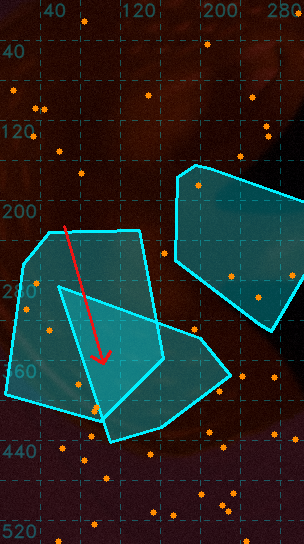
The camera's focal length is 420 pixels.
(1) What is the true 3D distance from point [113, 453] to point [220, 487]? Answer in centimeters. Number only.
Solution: 8.8
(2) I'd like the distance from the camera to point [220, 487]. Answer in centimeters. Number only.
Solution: 29.2
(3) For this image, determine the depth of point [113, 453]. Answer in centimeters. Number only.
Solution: 29.2
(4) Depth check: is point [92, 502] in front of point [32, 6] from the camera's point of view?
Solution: no
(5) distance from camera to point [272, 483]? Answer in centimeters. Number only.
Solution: 28.7
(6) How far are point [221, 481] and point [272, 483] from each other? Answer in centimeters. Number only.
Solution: 4.0
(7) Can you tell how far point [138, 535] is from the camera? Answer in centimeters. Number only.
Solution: 31.4
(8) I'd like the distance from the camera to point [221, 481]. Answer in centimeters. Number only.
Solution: 29.0
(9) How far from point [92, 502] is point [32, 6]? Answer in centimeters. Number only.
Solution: 37.0
